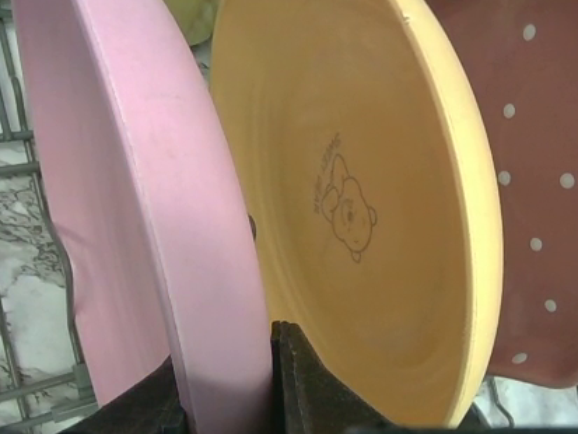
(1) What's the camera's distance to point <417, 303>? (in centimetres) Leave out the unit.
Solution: 18.8
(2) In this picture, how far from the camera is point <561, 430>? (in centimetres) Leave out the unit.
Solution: 3.3
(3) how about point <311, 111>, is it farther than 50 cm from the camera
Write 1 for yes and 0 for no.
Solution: 0
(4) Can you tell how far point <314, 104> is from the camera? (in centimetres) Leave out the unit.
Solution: 22.8
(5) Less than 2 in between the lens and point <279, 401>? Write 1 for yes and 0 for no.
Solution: 0
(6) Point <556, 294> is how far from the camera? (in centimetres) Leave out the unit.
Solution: 24.9
